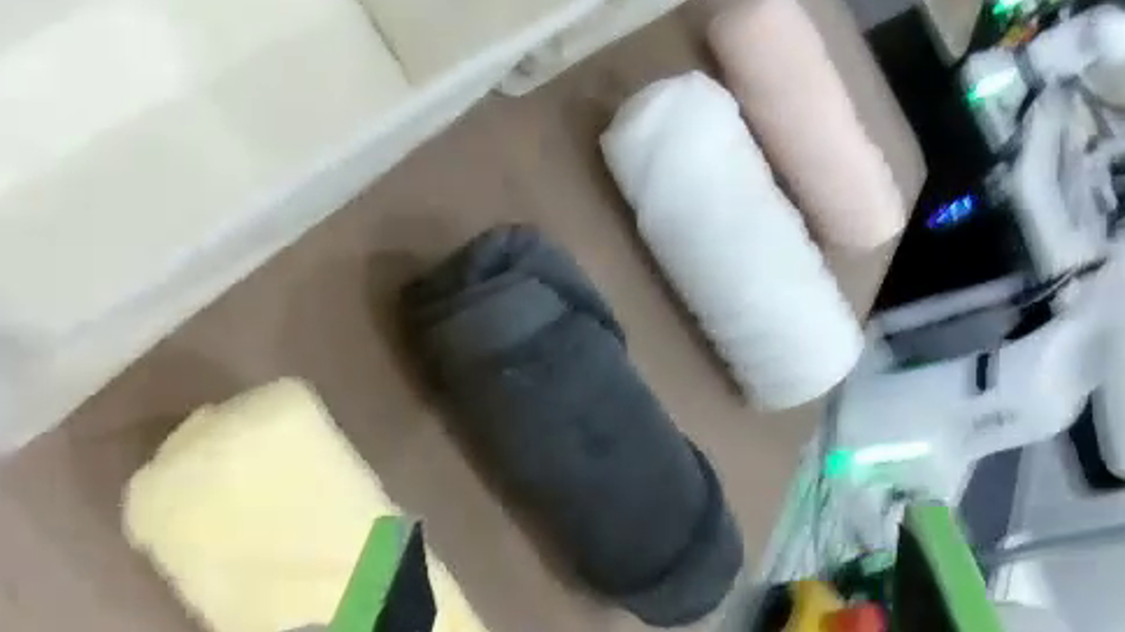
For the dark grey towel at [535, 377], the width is 3.1 inches.
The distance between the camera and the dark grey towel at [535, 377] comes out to 13.3 inches.
